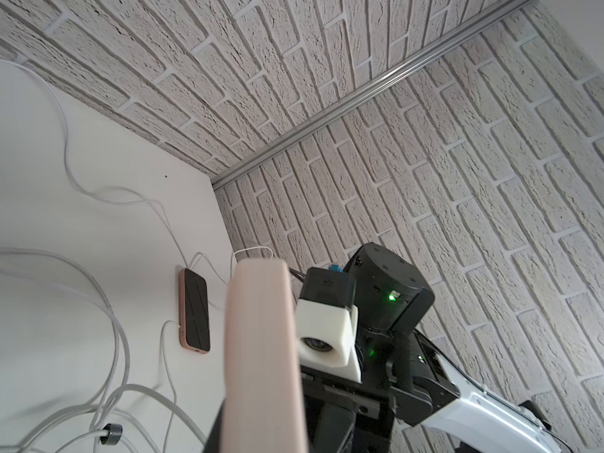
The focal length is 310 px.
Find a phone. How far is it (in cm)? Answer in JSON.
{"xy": [191, 283], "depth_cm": 59.4}
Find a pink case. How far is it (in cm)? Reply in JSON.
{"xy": [273, 426], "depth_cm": 5.6}
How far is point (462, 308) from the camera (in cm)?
69.7
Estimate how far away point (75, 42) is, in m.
0.46
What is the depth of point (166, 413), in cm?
43.3
